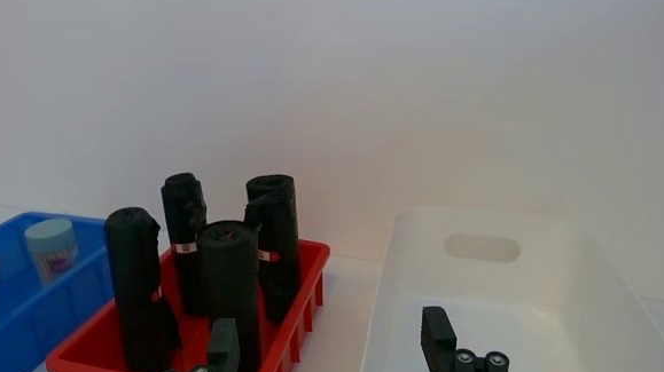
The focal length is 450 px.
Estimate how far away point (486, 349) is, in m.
0.45
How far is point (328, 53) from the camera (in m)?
0.53
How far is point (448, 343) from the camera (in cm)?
15.3
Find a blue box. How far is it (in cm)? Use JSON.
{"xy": [37, 316], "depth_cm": 42.6}
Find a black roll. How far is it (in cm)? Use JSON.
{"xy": [271, 194], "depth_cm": 43.1}
